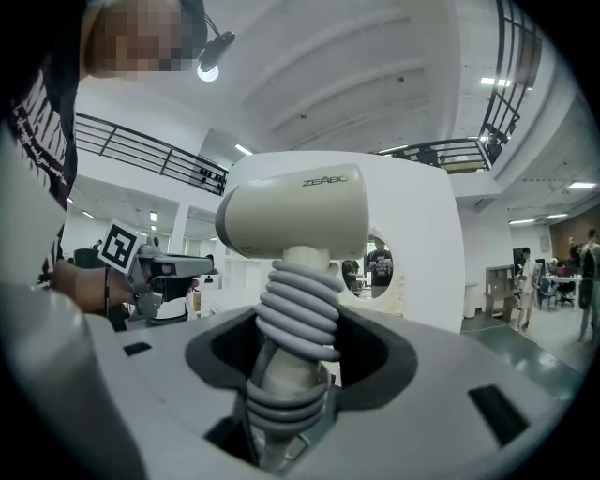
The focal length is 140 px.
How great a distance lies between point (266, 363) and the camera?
0.07m

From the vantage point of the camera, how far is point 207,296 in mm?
1634

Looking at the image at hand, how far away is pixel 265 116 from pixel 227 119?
4.136ft

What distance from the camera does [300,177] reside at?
0.10 meters

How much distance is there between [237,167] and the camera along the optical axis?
3.00 metres

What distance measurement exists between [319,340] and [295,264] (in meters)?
0.05

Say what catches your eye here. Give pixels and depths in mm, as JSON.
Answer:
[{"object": "handle", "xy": [292, 361], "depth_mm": 71}]

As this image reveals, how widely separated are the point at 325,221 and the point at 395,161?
1.51 m

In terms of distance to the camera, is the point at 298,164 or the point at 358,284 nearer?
the point at 358,284

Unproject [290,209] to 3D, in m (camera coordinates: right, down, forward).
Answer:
(-0.007, -0.019, 0.096)

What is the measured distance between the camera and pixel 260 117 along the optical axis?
149.39 inches

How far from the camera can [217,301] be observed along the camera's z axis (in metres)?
1.46

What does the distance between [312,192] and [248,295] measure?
1.82 metres

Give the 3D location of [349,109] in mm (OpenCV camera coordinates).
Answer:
(1484, -3887, 3289)

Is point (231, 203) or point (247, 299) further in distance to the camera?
point (247, 299)

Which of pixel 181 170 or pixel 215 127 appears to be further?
pixel 215 127

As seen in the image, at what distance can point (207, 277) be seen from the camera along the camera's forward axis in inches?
85.66

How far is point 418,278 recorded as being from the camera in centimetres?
85.9
